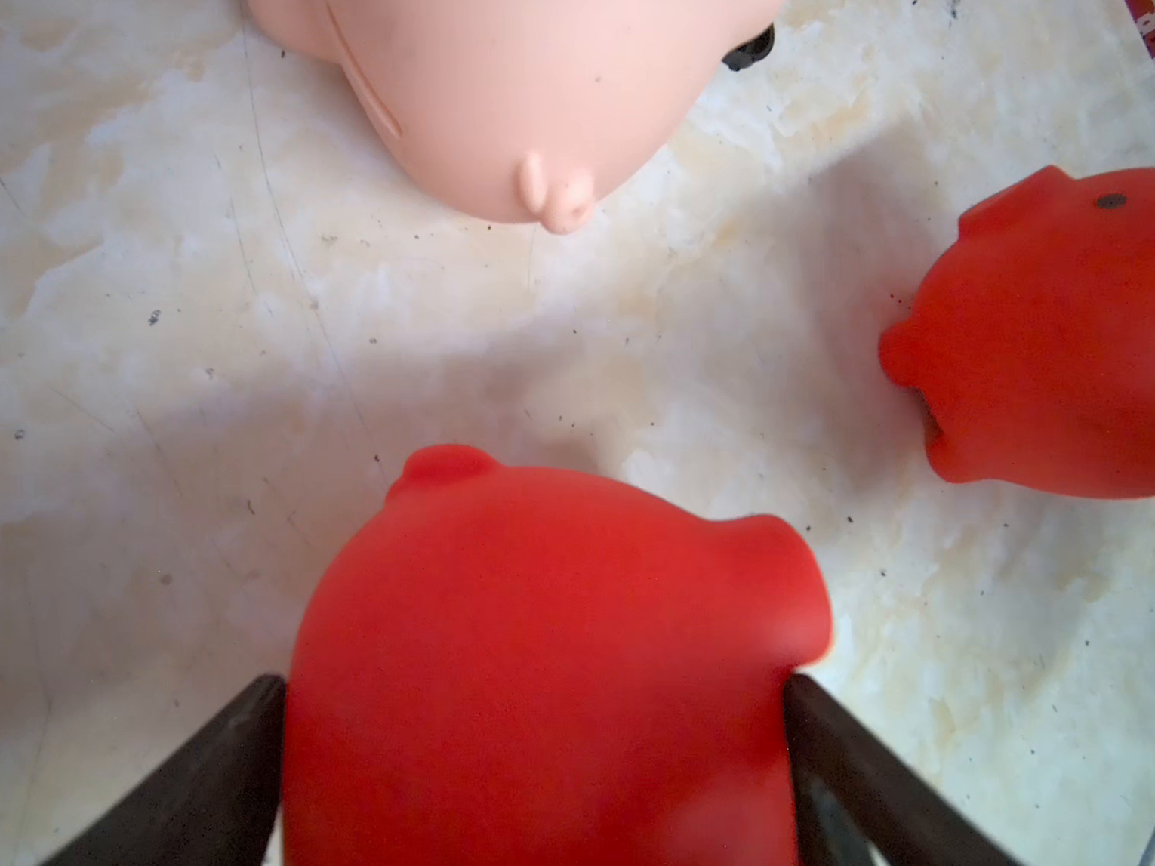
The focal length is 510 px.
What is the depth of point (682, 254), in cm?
20.7
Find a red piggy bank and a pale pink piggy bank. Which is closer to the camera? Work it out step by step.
Red piggy bank: at (554, 642), depth ~ 7.8 cm
Pale pink piggy bank: at (529, 78), depth ~ 10.5 cm
Comparison: 7.8 < 10.5
Closer: red piggy bank
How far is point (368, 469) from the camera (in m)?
0.156
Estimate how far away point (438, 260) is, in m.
0.171
